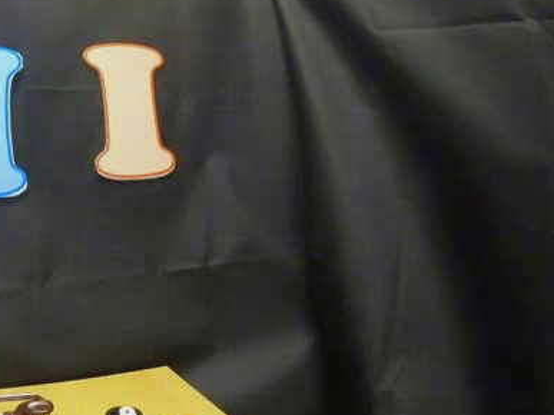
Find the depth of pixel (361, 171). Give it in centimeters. 88.7
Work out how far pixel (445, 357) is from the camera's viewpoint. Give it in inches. 29.3
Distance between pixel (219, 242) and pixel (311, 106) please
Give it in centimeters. 37.1
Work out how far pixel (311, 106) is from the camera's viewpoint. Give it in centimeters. 94.8
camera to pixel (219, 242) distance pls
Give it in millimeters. 913
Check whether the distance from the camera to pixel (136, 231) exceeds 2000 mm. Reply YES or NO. NO
